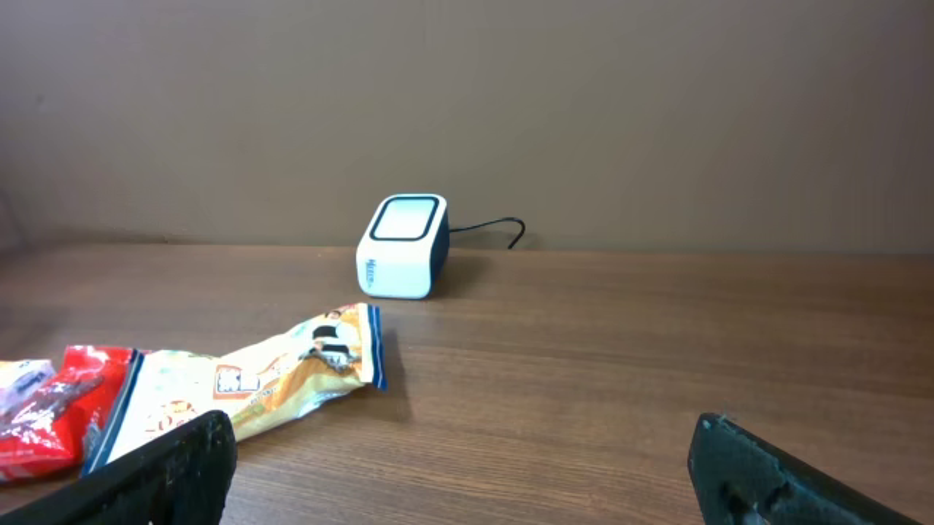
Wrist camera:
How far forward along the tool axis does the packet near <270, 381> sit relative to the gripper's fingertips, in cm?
About 21.5cm along the axis.
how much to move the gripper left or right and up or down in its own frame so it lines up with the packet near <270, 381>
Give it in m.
Move 0.147m left and 0.160m down.
